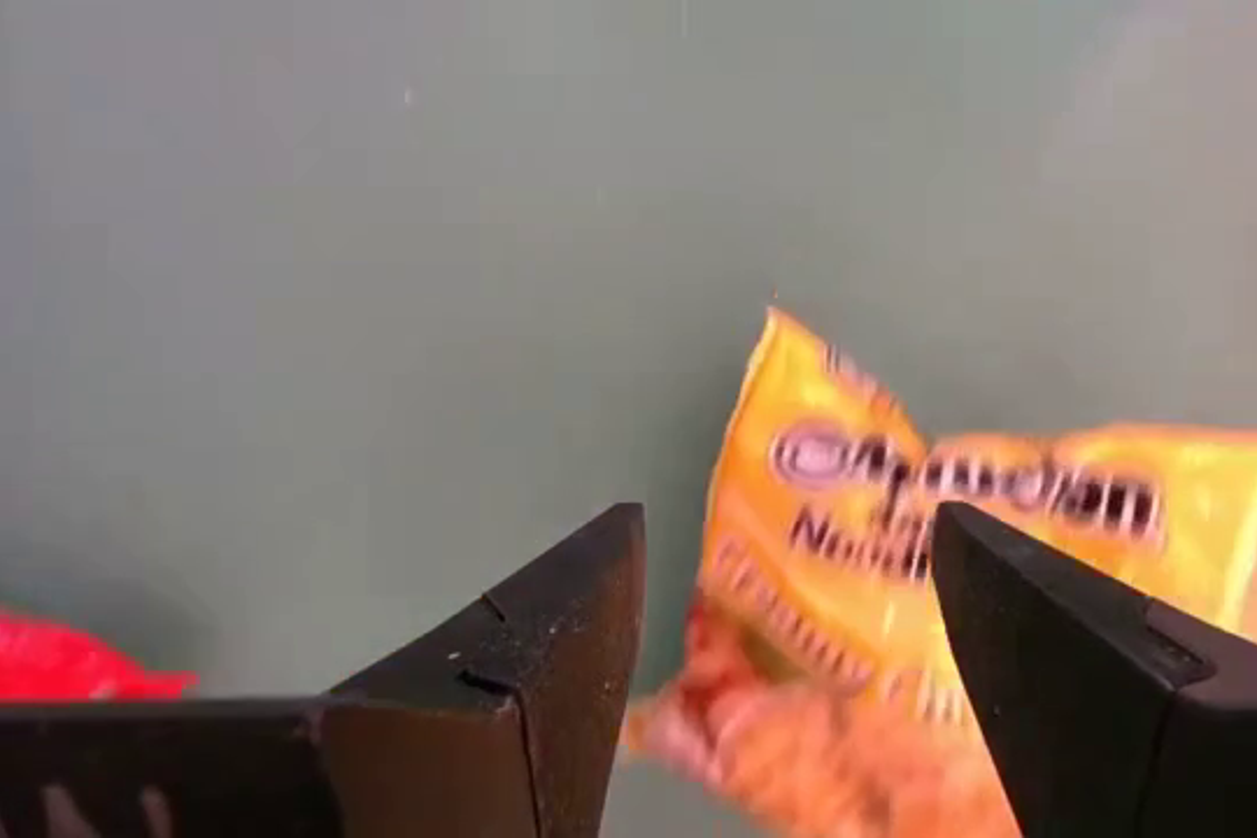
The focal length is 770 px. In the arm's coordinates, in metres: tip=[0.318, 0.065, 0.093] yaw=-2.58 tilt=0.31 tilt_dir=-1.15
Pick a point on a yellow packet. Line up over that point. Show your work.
Yellow packet: pixel (848, 522)
Spot straight below the gripper: (772, 484)
Gap right in the image: about 0.017 m
Gap up in the image: about -0.008 m
Image right, in the arm's axes = (cos(yaw), sin(yaw)) = (cos(-2.58), sin(-2.58)) = (-0.846, -0.533)
Image up, in the arm's axes = (-sin(yaw), cos(yaw)) = (0.533, -0.846)
Move = gap right * image right + gap up * image up = 0.017 * (-0.846, -0.533) + (-0.008) * (0.533, -0.846) = (-0.019, -0.002) m
New position = tip + move = (0.318, 0.065) + (-0.019, -0.002) = (0.299, 0.063) m
Distance to move = sqrt((-0.019)^2 + (-0.002)^2) = 0.019 m
Lined up before moving (within 0.02 m)? 0.019 < 0.02, so yes
